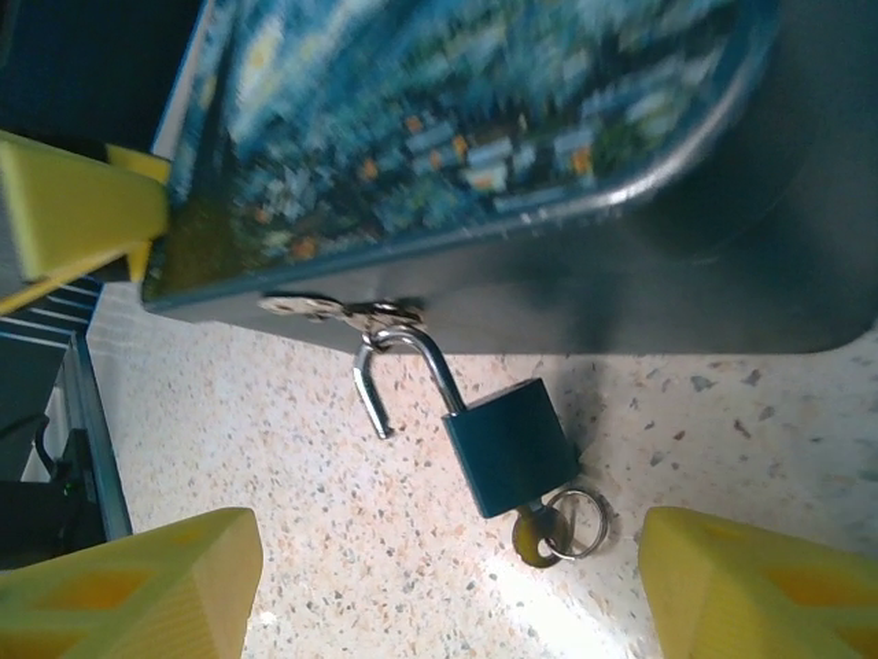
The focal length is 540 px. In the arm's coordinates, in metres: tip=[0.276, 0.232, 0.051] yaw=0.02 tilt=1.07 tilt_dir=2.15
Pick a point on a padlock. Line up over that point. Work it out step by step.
Padlock: pixel (513, 449)
Spot straight below the gripper: (559, 536)
Error right in the picture: about 0.000 m
Error up in the picture: about 0.017 m
Picture right, in the arm's axes = (cos(yaw), sin(yaw)) = (cos(0.02), sin(0.02)) = (1.000, 0.020)
Picture up, in the arm's axes = (-sin(yaw), cos(yaw)) = (-0.020, 1.000)
Move = error right * picture right + error up * picture up = 0.000 * (1.000, 0.020) + 0.017 * (-0.020, 1.000) = (0.000, 0.017) m
New position = tip + move = (0.276, 0.232) + (0.000, 0.017) = (0.276, 0.249) m
Length of the move = sqrt(0.000^2 + 0.017^2) = 0.017 m
Already lined up (within 0.02 m)? 0.017 < 0.02, so yes
